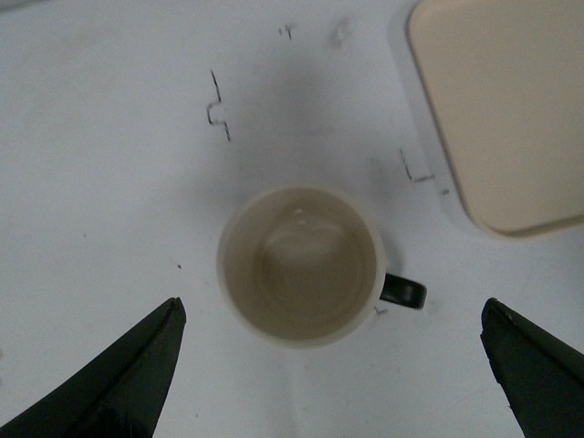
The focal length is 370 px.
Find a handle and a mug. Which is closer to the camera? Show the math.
Handle: at (400, 291), depth ≈ 21.0 cm
Mug: at (303, 276), depth ≈ 28.3 cm
Comparison: 21.0 < 28.3
Closer: handle
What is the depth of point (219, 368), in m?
0.274
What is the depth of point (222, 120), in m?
0.318
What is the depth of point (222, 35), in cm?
33.6
